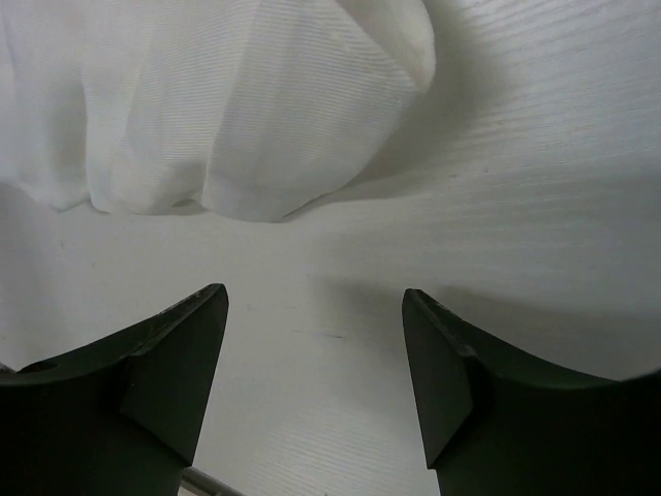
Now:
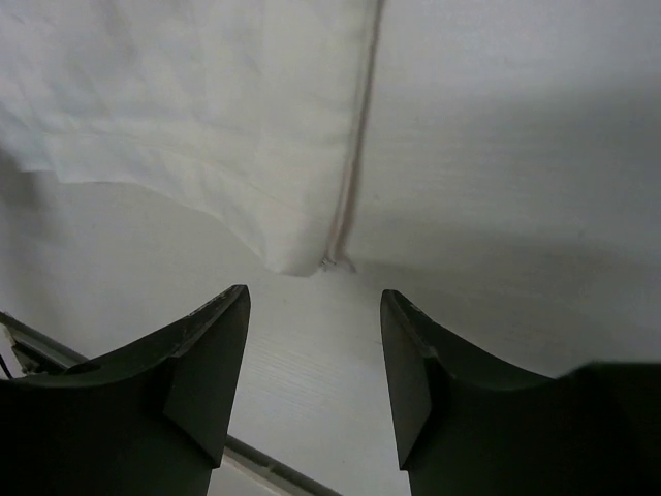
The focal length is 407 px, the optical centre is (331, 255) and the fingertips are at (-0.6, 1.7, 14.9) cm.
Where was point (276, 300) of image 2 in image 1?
[240, 307]
